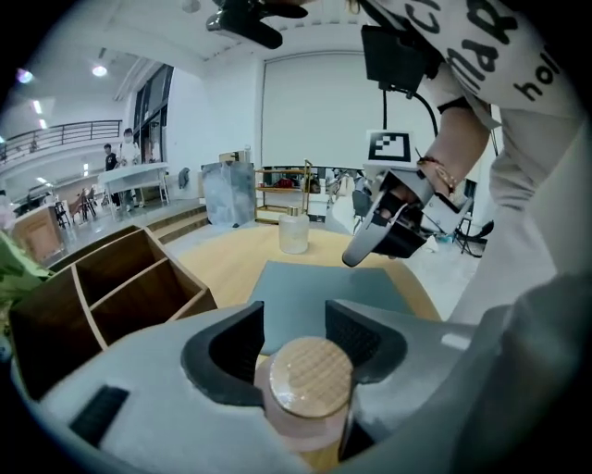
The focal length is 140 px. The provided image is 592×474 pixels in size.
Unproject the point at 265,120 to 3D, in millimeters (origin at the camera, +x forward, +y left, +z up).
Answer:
(1782, 478, 1704)

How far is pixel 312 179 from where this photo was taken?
1.785m

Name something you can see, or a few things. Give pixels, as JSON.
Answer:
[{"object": "round wooden lid", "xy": [310, 378]}]

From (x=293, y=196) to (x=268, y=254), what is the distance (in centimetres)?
172.1

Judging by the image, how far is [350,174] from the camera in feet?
5.766

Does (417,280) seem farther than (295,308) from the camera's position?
Yes

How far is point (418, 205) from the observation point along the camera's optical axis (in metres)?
0.139

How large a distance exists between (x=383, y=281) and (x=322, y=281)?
0.105m

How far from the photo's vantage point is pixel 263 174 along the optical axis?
1986mm

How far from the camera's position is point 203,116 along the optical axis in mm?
1785

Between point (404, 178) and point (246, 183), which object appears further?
point (246, 183)

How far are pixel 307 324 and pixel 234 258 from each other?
0.201 meters

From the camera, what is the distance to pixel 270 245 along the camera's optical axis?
0.335m

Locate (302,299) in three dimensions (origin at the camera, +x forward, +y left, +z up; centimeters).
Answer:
(17.9, -0.8, -9.2)

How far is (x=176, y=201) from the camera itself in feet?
7.111

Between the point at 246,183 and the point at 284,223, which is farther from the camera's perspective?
the point at 246,183

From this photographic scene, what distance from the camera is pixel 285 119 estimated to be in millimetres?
1719

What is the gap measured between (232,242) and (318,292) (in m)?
0.257
